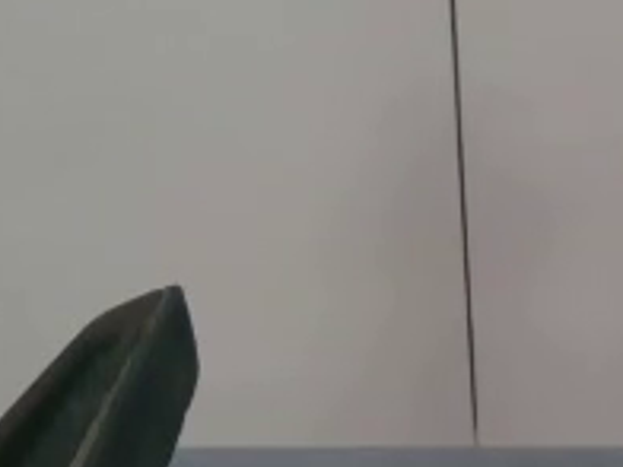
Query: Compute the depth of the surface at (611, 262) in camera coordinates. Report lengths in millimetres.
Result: 737mm
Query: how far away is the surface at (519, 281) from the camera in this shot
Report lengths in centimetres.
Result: 75.9cm
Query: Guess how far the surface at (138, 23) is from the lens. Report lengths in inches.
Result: 26.7in
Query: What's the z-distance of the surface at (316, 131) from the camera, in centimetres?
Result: 70.7cm
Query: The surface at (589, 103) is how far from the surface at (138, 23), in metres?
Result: 0.286m
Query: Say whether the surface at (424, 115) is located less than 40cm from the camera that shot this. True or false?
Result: false
